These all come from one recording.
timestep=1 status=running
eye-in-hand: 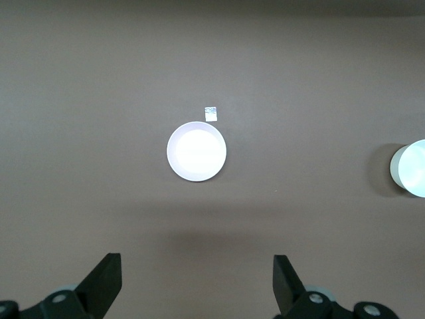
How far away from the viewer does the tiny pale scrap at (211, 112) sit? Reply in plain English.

Depth: 0.555 metres.

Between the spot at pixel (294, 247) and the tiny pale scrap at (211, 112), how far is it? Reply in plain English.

0.347 metres

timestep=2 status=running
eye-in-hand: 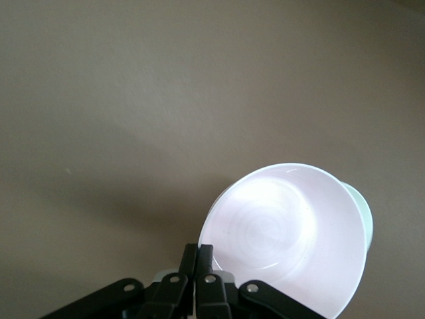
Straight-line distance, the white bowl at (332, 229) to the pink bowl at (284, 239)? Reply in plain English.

0.036 metres or so.

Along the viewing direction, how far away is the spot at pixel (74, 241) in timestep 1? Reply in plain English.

I'd estimate 0.568 metres.

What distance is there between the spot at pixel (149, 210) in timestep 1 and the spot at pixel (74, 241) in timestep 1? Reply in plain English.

0.184 metres

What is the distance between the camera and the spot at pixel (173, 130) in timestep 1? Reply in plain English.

Approximately 0.558 metres.

